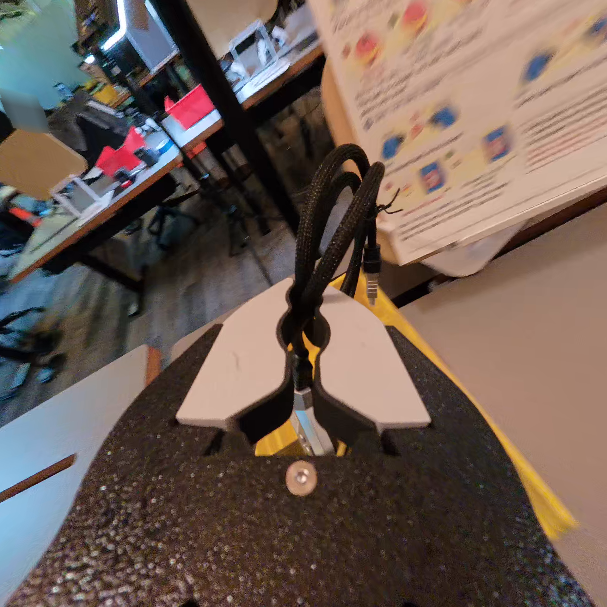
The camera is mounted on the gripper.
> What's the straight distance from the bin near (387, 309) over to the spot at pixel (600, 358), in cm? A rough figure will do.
I get 23 centimeters.
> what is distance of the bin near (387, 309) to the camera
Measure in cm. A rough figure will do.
Around 29 centimeters.
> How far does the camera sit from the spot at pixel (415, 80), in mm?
Somewhere near 232 millimeters.
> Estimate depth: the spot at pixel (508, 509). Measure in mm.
About 48 millimeters.
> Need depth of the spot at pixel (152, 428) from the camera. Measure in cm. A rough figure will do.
About 6 centimeters.
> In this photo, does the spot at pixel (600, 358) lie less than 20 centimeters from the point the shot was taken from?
No.
